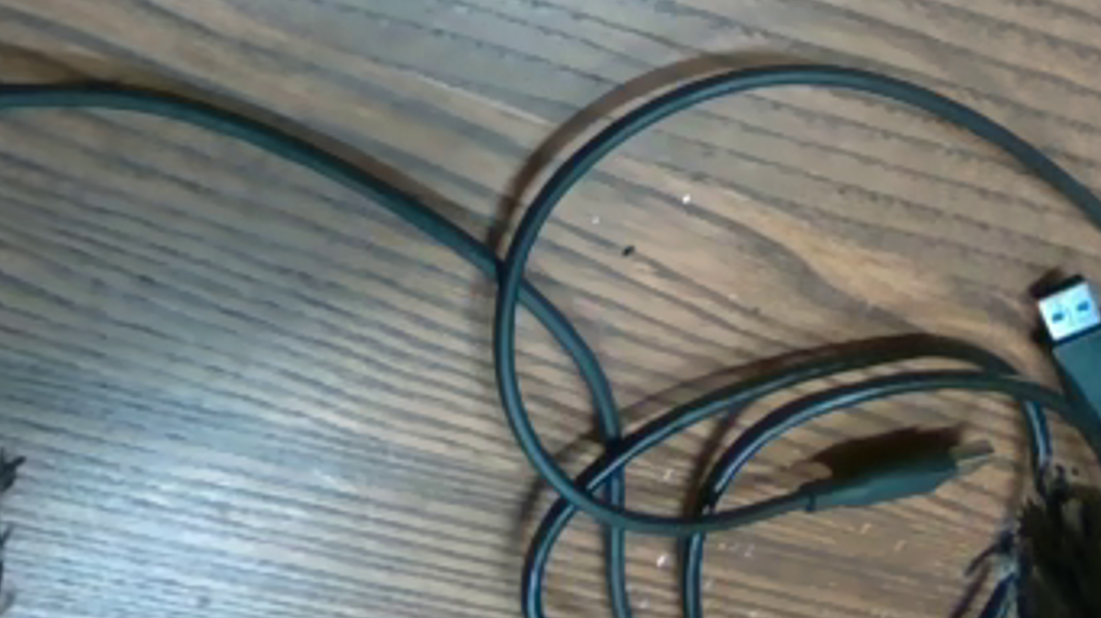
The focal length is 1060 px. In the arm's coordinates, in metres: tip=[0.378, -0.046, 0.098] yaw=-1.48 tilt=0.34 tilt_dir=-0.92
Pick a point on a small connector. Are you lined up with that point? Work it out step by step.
Small connector: at (1086, 344)
Going straight down, the gripper lands at: (356, 189)
Gap right in the picture: about 0.170 m
Gap up in the picture: about -0.051 m
Picture right, in the arm's axes = (cos(yaw), sin(yaw)) = (cos(-1.48), sin(-1.48)) = (0.091, -0.996)
Picture up, in the arm's axes = (-sin(yaw), cos(yaw)) = (0.996, 0.091)
Move = gap right * picture right + gap up * picture up = 0.170 * (0.091, -0.996) + (-0.051) * (0.996, 0.091) = (-0.035, -0.174) m
New position = tip + move = (0.378, -0.046) + (-0.035, -0.174) = (0.343, -0.220) m
Length of the move = sqrt((-0.035)^2 + (-0.174)^2) = 0.177 m
Lined up (within 0.02 m)? 0.177 >= 0.02, so no
